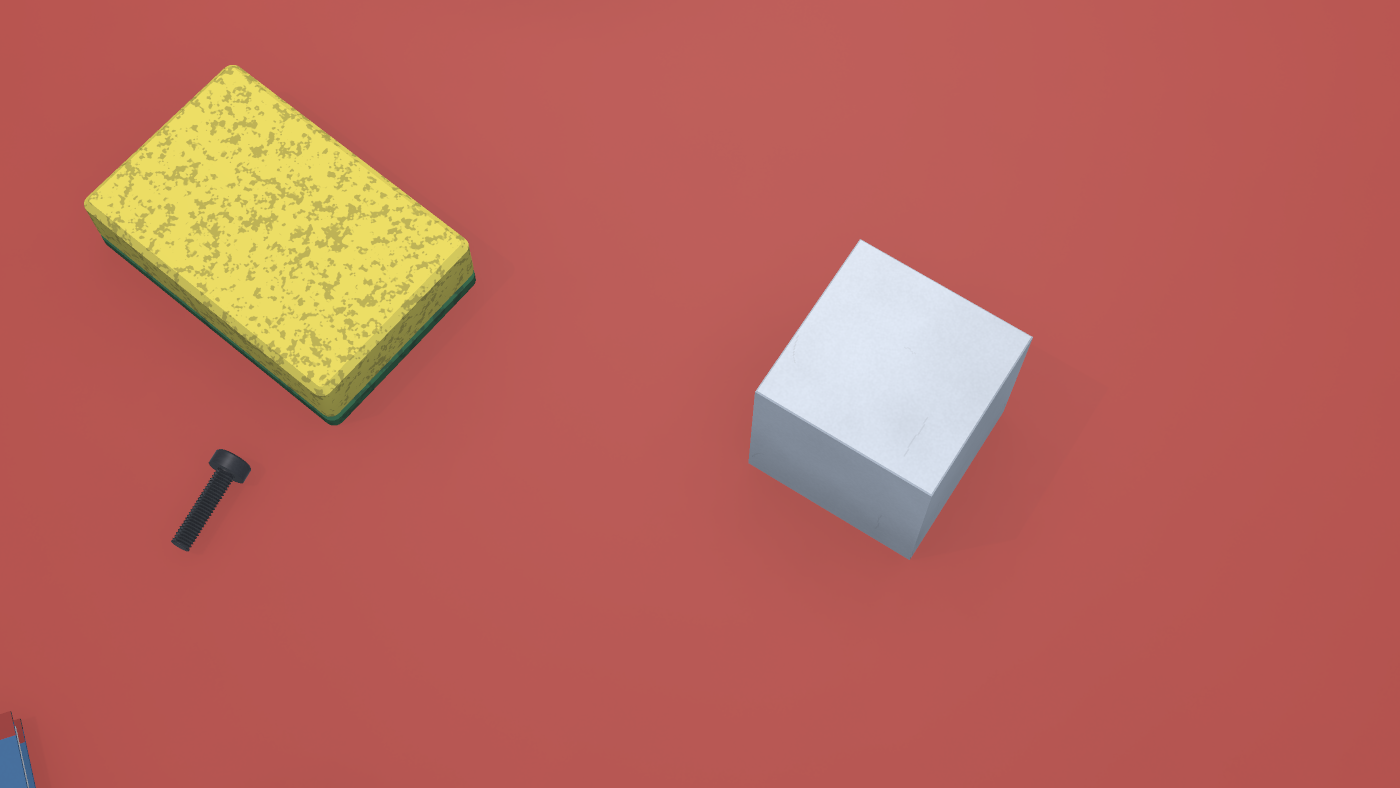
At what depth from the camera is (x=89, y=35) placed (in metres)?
0.64

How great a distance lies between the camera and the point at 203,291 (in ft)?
1.88

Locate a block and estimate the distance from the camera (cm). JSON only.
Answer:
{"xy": [884, 397], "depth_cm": 53.1}

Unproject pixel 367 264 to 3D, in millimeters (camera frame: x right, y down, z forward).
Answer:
(-96, -37, 577)

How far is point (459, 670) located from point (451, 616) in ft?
0.05

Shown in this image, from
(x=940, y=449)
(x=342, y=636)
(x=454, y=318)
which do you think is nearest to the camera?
(x=940, y=449)

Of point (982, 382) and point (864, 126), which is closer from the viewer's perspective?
point (982, 382)

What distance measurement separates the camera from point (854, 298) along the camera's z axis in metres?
0.54

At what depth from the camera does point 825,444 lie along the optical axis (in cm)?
53.4

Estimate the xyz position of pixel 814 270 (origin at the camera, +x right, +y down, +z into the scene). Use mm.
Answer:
(35, -37, 606)

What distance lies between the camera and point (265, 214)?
58.3 cm

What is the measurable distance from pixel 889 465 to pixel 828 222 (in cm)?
11.4

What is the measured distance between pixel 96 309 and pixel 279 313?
0.07 metres

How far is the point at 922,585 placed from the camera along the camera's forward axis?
56.8 cm

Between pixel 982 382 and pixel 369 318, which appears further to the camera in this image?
pixel 369 318

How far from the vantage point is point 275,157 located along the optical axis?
0.59 m

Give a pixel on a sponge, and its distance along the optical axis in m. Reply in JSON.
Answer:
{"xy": [283, 243], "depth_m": 0.579}

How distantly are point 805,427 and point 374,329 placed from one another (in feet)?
0.42

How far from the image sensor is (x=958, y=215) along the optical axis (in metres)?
0.61
